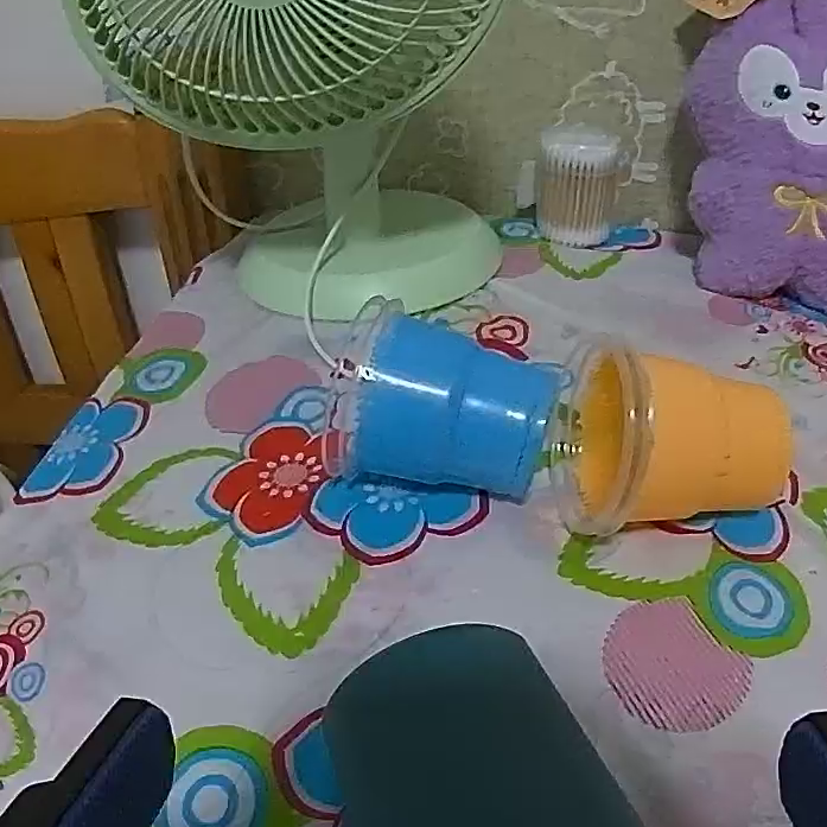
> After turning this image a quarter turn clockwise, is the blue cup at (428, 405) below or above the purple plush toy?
above
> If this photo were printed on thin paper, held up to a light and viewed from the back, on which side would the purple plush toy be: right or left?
left
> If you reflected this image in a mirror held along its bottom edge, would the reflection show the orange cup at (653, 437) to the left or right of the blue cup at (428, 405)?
right
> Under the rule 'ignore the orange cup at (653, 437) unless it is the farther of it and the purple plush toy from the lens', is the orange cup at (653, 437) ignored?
yes
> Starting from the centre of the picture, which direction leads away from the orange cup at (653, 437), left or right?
left
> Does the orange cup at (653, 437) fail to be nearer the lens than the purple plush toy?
no
